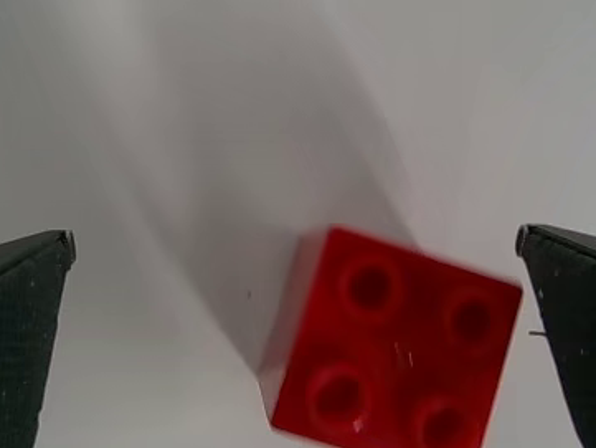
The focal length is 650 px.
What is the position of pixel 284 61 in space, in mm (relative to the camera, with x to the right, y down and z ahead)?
(-3, -33, 132)

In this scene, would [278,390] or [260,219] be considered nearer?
[278,390]

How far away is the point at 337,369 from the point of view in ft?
0.321

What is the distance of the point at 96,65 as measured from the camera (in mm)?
127

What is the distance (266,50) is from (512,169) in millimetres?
56

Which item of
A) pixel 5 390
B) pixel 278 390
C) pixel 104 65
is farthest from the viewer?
pixel 104 65

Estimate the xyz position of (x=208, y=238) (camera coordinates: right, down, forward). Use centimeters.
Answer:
(-1.7, 0.3, 12.7)

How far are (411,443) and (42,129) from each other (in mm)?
88

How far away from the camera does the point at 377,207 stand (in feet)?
0.434

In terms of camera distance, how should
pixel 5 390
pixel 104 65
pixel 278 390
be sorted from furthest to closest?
pixel 104 65
pixel 278 390
pixel 5 390

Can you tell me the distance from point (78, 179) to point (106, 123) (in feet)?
0.041

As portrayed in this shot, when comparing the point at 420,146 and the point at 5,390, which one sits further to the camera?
the point at 420,146

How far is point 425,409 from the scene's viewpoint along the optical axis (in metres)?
0.100

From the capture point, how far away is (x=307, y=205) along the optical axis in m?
0.131

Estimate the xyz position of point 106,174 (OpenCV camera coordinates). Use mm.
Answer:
(-37, -10, 126)

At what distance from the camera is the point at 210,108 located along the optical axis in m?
0.130

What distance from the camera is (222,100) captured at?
0.130 m

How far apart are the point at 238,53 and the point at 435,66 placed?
0.134ft

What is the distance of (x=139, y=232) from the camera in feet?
0.412

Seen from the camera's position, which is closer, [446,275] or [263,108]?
[446,275]

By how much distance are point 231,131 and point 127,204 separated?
0.082 feet

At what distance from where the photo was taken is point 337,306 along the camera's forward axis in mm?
101

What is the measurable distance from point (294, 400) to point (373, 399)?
1.2cm
